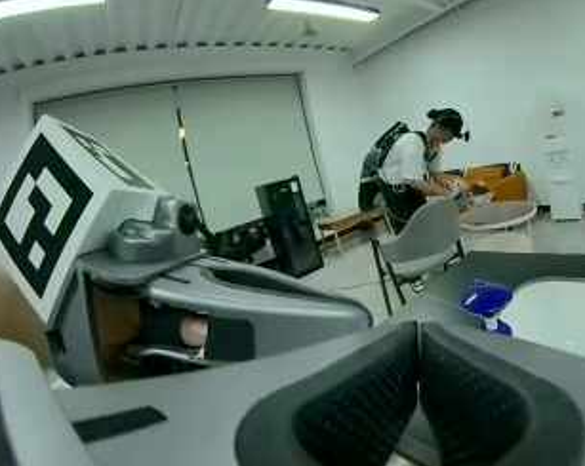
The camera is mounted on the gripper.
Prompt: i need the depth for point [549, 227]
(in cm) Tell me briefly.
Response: The depth is 221 cm.

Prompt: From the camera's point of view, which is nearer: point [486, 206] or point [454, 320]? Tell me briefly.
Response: The closer one is point [454, 320].

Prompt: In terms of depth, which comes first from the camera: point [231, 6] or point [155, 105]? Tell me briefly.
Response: Point [231, 6], by the look of it.

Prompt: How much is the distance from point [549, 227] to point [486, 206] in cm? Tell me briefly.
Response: That's roughly 105 cm.

